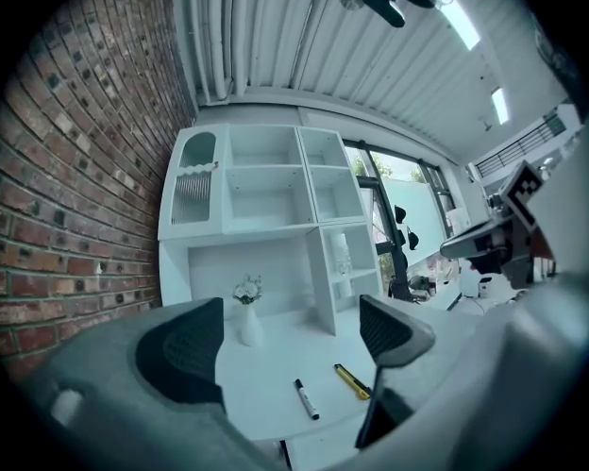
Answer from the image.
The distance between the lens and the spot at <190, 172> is 53.2 centimeters.
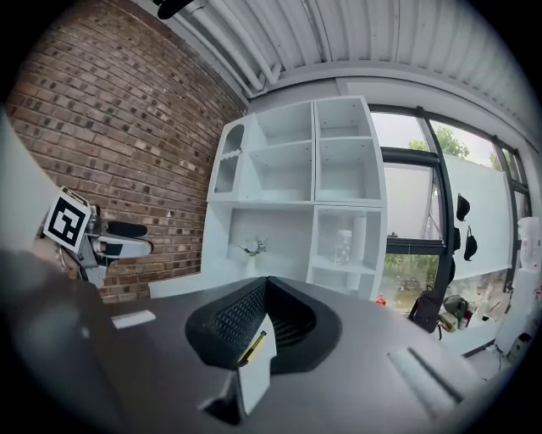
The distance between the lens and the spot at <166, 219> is 68.1 centimeters.
